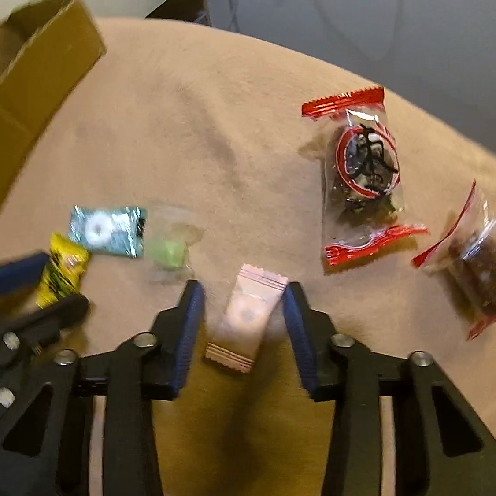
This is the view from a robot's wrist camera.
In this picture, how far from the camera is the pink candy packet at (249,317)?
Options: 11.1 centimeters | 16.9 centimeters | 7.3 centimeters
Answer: 11.1 centimeters
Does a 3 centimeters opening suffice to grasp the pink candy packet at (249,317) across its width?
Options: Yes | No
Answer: Yes
